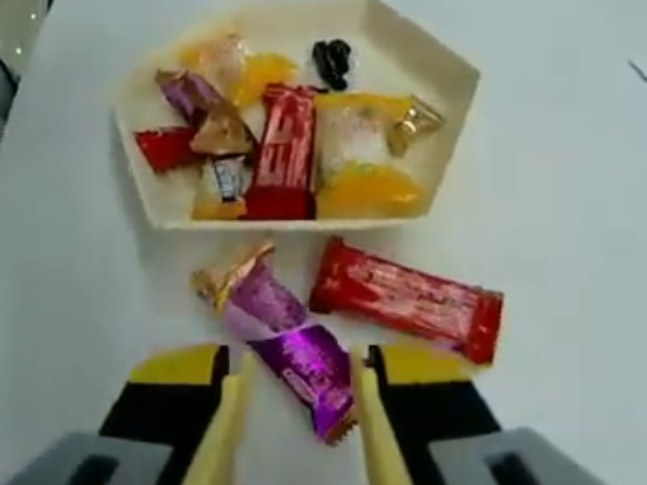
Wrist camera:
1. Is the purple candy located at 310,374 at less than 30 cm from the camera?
yep
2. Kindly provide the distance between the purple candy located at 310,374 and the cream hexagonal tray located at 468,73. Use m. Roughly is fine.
around 0.18 m
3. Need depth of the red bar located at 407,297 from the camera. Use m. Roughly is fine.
around 0.16 m
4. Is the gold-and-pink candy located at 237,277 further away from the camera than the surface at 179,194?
nope
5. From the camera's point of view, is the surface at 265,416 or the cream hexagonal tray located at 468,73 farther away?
the cream hexagonal tray located at 468,73
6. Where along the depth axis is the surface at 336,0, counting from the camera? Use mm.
around 249 mm
